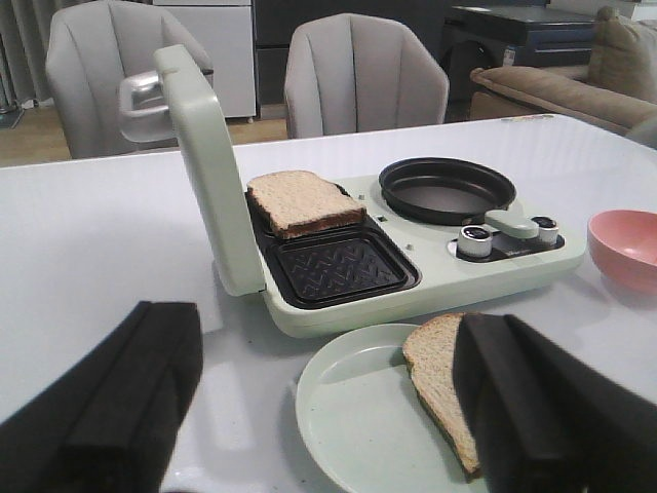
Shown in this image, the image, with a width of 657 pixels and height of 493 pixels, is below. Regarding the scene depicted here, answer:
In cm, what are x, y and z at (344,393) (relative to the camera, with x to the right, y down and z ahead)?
(1.2, 14.2, 42.2)

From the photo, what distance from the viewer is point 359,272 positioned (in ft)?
1.61

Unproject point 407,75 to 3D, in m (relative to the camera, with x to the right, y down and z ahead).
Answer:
(0.222, -0.424, 1.445)

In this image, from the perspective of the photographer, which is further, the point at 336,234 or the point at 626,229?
the point at 626,229

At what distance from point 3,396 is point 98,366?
0.42m

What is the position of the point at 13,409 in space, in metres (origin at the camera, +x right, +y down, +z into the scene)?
(-0.255, 0.150, 0.410)

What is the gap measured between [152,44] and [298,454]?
1.54 metres

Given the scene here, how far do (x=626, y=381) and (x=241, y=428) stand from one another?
0.34 metres

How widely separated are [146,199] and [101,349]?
0.69 m

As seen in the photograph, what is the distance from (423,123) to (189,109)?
3.948 feet

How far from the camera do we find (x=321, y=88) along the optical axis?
4.661 feet

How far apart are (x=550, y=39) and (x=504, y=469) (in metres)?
2.22

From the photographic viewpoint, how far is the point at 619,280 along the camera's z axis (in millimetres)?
544

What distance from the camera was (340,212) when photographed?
1.816ft

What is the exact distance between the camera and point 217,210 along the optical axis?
351mm

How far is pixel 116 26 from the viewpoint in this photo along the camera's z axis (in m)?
1.59

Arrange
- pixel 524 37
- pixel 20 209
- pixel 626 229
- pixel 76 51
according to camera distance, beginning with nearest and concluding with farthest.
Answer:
pixel 626 229 → pixel 20 209 → pixel 76 51 → pixel 524 37

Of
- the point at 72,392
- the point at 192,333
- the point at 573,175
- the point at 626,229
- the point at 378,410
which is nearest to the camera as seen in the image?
the point at 72,392

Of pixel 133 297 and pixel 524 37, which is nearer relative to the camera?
pixel 133 297

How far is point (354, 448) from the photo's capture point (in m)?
0.38

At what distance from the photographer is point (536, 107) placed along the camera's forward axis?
1700 mm

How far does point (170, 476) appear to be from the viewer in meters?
0.36

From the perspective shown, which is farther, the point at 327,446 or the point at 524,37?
the point at 524,37
